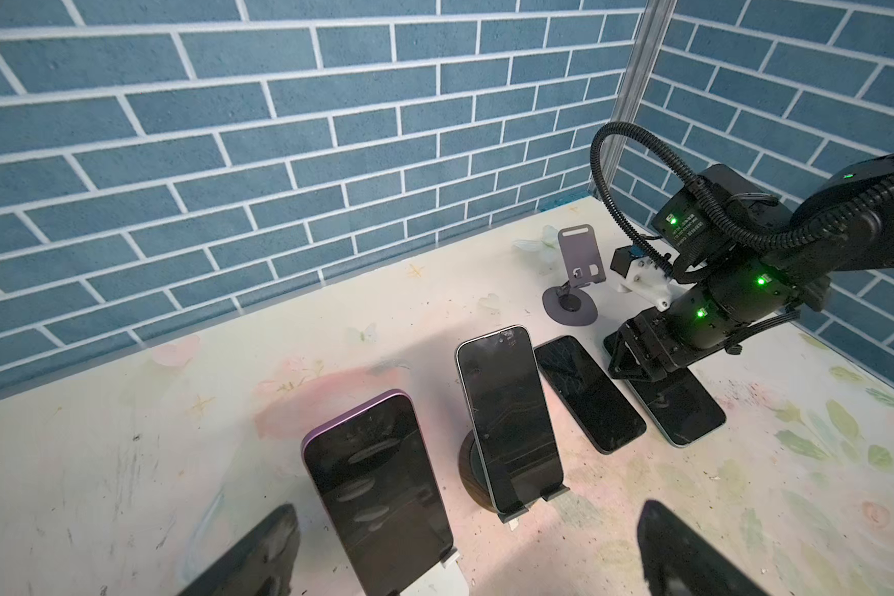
Prompt: Moving the black phone at 612,424 the least distance sideways to touch a side border, which border, right or left, would it touch?
Response: Right.

Prompt: If you flipped this picture across its horizontal axis, on which side of the purple phone at 364,454 would the black phone at 612,424 be: left or right?
Response: Right.

Prompt: If this were one lens of a stereo pair, which would show the smaller disparity between left and right images: the purple phone at 364,454 or the black phone at 612,424?
Response: The black phone.

